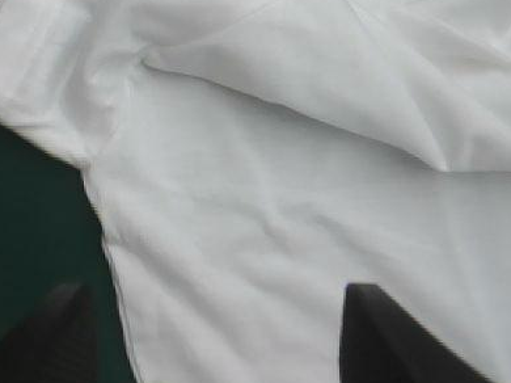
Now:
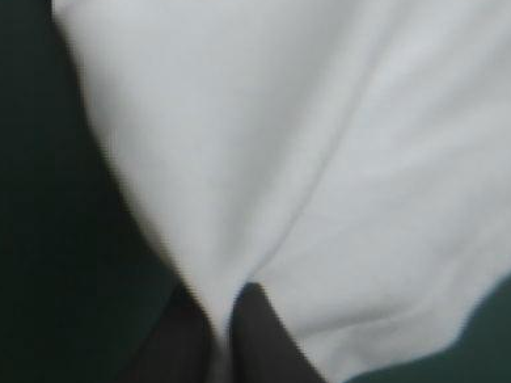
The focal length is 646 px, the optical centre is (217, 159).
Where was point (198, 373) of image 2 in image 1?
on the gripper
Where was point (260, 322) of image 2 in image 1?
on the gripper
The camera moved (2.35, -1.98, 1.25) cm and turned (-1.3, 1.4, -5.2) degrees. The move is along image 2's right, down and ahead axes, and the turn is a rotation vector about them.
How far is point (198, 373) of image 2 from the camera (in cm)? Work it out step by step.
In image 1: it moves with the camera, so can't triangulate
Depth ~ 8.8 cm
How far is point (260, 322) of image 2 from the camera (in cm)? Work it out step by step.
In image 1: it moves with the camera, so can't triangulate
Depth ~ 9.9 cm
